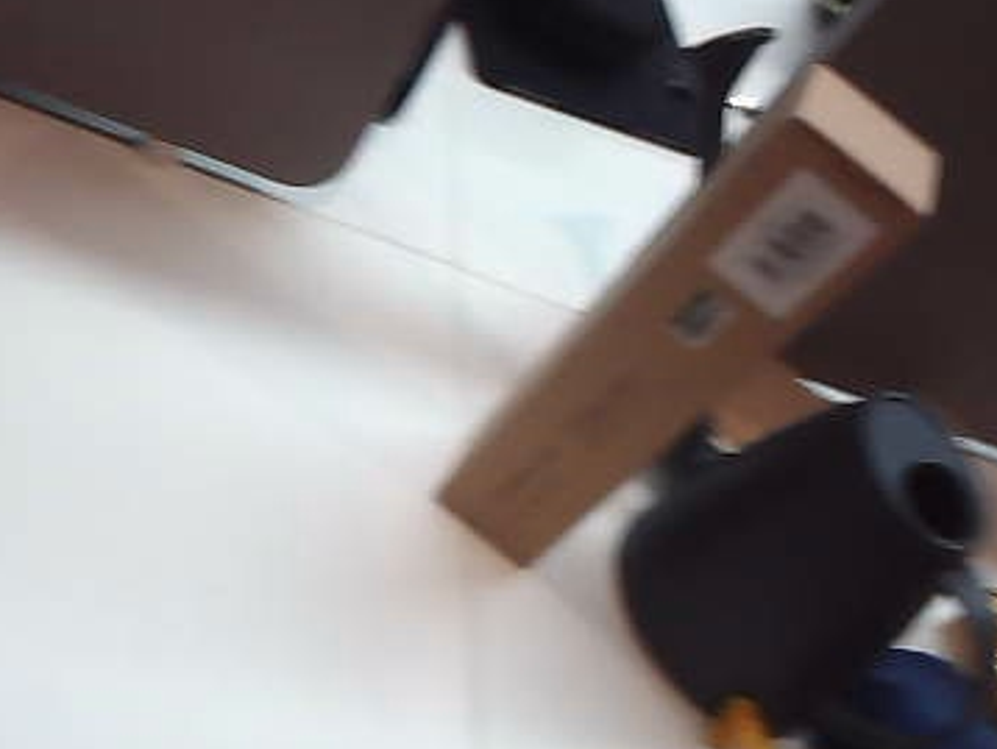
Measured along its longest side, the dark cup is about 19.2 centimetres.
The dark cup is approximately 12.6 centimetres in width.
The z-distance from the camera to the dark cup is 62.9 centimetres.
